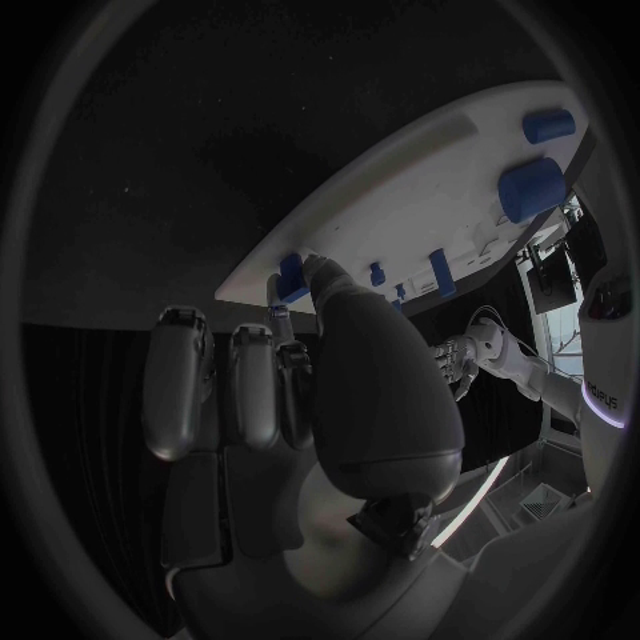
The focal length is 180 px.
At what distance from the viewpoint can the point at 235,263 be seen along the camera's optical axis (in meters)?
0.14

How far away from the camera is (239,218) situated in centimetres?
10.0

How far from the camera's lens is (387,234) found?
11.4 centimetres

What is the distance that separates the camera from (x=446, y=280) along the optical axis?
0.476ft

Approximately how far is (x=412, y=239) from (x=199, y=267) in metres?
0.17

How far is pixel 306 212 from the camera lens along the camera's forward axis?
0.10 meters

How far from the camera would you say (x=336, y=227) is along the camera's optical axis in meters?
0.10

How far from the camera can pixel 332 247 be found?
115 mm

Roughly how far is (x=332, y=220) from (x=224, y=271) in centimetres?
10.2

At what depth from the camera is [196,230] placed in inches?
3.75

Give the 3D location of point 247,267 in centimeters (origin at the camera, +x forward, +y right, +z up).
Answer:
(13.5, -5.5, 3.4)

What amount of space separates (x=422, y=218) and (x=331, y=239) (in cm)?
6.4

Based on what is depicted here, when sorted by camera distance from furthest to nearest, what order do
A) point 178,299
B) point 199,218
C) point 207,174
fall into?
point 178,299 → point 199,218 → point 207,174

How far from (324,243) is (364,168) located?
0.04 metres

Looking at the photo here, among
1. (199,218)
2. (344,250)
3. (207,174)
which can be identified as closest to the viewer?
(207,174)

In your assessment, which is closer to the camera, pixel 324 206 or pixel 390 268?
pixel 324 206

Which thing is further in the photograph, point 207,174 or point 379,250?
point 379,250

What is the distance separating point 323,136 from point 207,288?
149 millimetres

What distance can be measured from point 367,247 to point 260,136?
91 millimetres

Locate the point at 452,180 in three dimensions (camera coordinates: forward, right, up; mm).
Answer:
(73, 78, 64)

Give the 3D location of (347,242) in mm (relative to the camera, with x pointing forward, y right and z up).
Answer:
(113, 21, 41)

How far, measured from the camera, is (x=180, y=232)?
91mm

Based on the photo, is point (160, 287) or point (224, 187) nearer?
point (224, 187)
